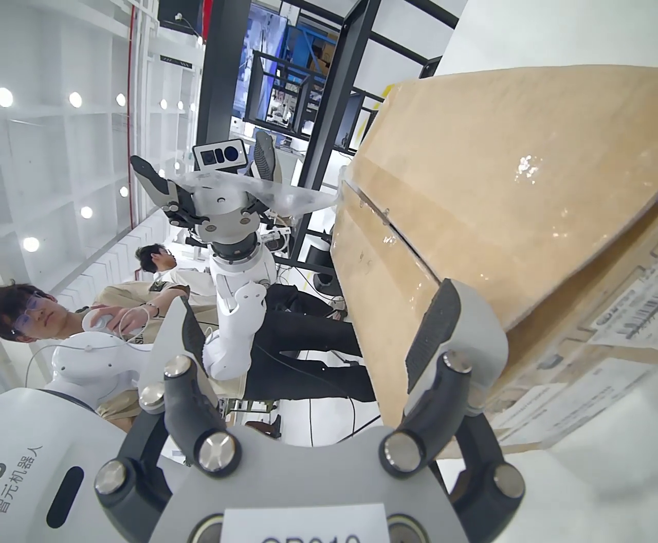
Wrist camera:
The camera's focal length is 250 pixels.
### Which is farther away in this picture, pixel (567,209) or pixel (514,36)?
Pixel (514,36).

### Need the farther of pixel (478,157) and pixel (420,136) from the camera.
Pixel (420,136).

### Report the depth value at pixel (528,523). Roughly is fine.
About 21 cm.

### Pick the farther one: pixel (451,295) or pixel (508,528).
Pixel (508,528).

